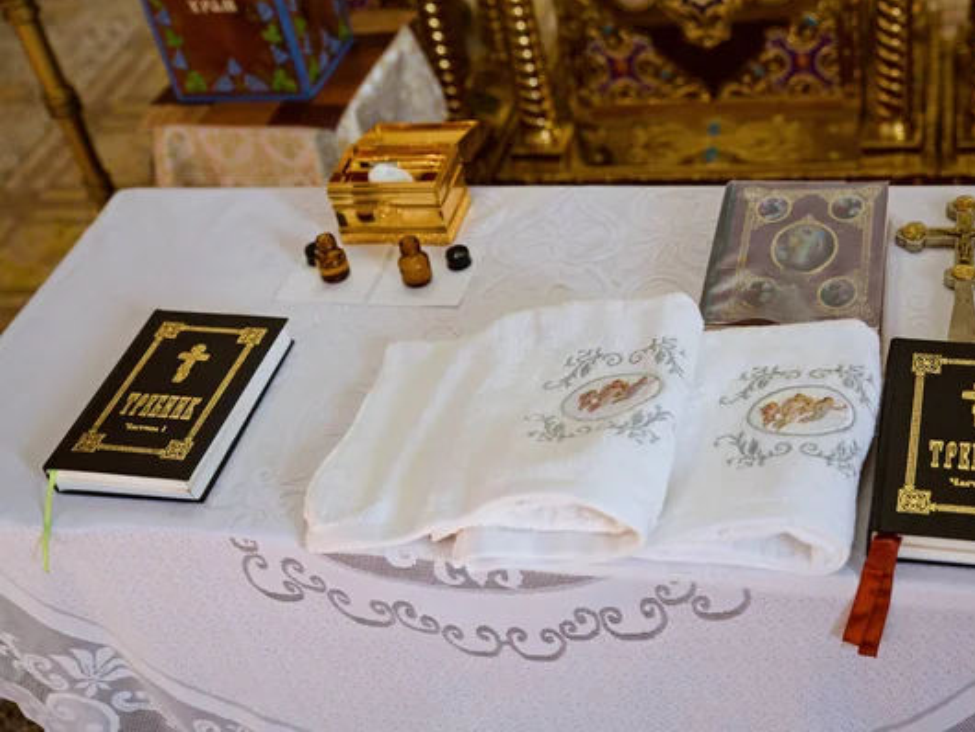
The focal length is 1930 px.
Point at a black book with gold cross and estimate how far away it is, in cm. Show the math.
Position in the image: (172, 407)
Endpoints: (65, 491), (286, 319)
Size in the image = √((286 - 65)² + (491 - 319)²) = 280 px
True size ≈ 22.0 cm
Depth = focal length × true size / size in the image = 1930 × 22.0 / 280 = 151.6 cm
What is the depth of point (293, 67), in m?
2.093
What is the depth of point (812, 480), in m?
1.306
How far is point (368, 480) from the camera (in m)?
1.418
